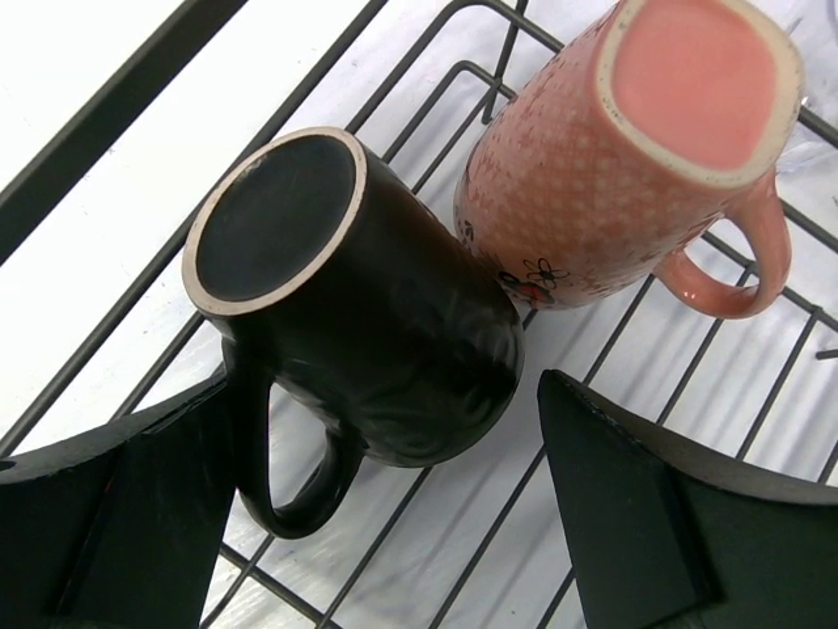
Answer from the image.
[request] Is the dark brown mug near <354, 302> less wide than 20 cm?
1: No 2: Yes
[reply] 2: Yes
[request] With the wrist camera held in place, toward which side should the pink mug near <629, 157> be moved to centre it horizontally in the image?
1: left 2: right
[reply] 1: left
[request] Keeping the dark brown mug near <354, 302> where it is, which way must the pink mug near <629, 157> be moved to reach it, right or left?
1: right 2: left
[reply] 2: left
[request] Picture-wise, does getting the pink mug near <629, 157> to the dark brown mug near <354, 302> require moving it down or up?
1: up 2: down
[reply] 2: down
